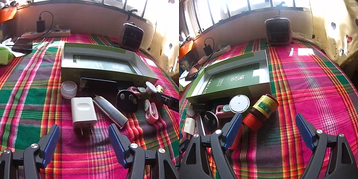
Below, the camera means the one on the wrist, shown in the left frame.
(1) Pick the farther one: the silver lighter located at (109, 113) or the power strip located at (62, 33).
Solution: The power strip
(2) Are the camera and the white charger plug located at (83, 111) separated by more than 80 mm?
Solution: Yes
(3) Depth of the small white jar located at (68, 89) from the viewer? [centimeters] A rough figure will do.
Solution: 16 cm
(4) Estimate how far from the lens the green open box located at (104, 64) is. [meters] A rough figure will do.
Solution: 0.27 m
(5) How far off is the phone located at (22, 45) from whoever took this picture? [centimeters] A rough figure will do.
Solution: 26 cm
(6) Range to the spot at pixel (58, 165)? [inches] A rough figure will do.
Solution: 4 in
